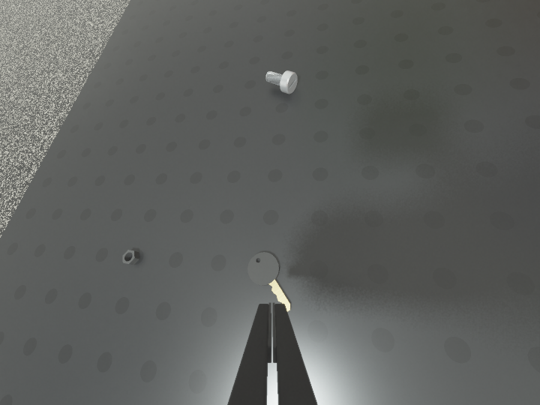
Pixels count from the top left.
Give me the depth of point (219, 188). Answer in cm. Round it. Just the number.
24
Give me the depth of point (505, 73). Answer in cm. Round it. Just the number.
22
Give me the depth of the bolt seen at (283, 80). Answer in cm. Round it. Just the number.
26
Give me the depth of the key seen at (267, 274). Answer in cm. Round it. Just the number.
20
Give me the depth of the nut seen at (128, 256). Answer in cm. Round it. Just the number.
23
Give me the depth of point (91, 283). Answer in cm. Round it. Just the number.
23
